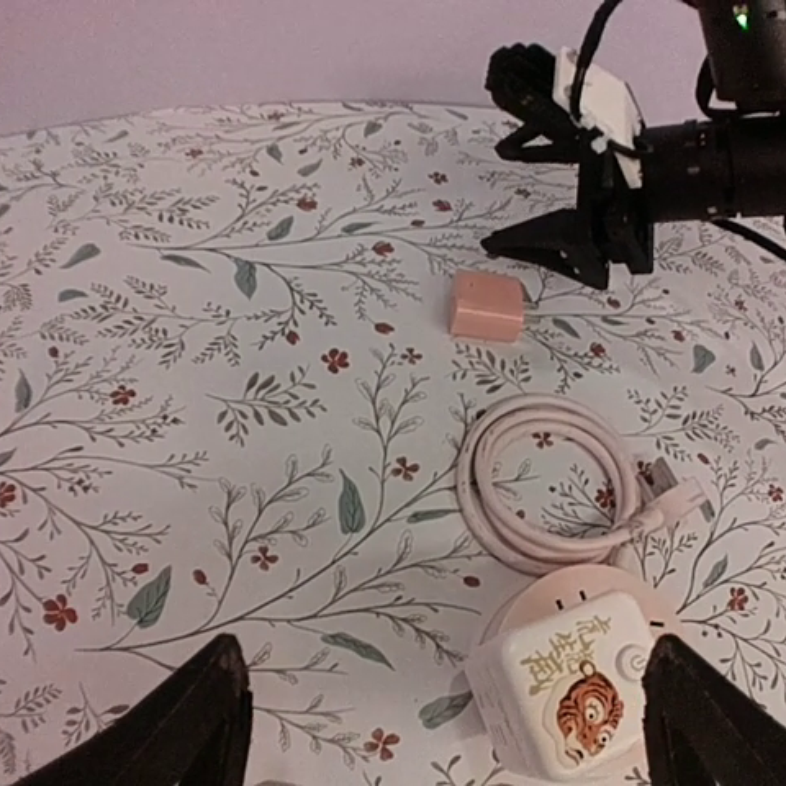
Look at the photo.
how far r the fingers from the pink cube socket at pixel (488, 298)
[mm]
Answer:
271 mm away.
